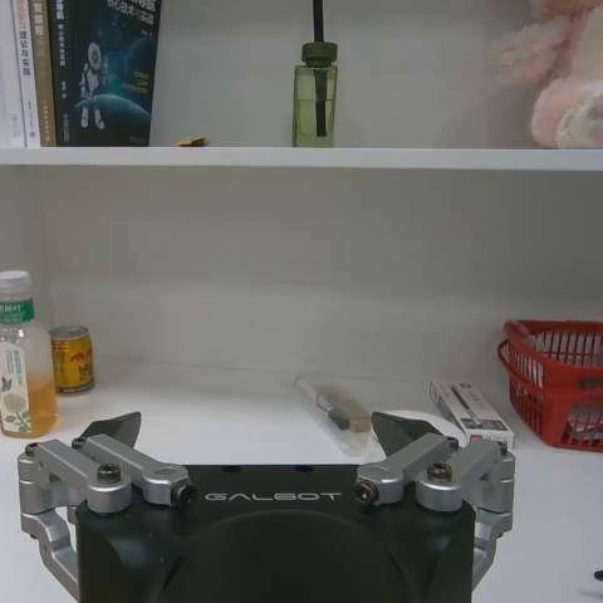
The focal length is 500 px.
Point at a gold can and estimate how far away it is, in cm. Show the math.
Position in the image: (72, 346)
Endpoints: (70, 327), (76, 392)
Size in the image = √((76 − 70)² + (392 − 327)²) = 65 px
Physical size ≈ 9.5 cm
Depth = focal length × physical size ÷ size in the image = 500 × 9.5 ÷ 65 = 73.1 cm
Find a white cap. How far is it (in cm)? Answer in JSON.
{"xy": [10, 282], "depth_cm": 57.0}
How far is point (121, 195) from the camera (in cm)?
77.4
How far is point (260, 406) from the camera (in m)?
0.699
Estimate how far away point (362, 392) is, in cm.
74.5
